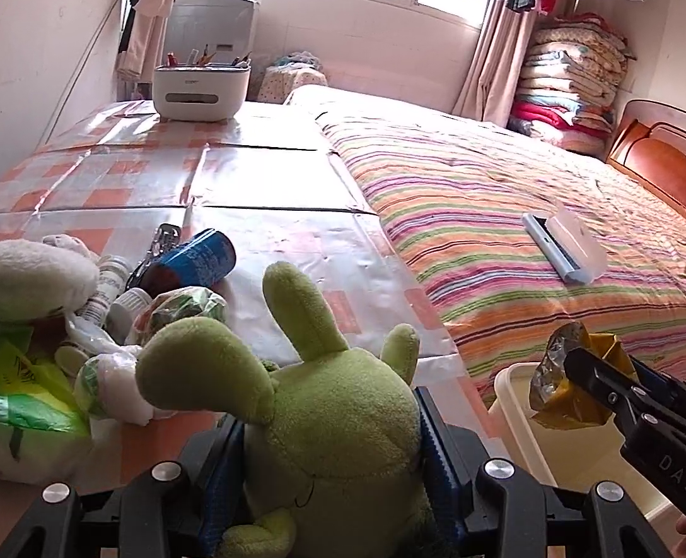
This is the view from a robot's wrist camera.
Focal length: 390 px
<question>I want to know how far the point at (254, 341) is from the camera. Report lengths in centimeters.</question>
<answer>Approx. 27.5 cm.</answer>
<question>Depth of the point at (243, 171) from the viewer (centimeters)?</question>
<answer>Approx. 54.5 cm.</answer>
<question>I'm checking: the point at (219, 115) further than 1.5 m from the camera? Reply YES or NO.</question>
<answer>NO.</answer>
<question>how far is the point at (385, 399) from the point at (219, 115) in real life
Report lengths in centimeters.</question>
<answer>Approx. 78.7 cm.</answer>
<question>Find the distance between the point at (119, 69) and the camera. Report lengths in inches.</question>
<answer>Approx. 49.8 in.</answer>
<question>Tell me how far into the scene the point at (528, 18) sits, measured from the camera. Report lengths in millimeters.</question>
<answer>Approx. 2140 mm.</answer>
